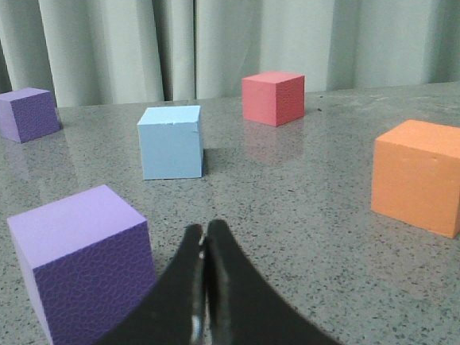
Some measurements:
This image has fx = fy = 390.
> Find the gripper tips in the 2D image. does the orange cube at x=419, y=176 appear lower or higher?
higher
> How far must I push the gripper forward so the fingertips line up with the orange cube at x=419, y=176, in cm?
16 centimeters
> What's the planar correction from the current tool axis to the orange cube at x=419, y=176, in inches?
right by 6 inches and down by 2 inches
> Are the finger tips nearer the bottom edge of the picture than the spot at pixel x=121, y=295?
no
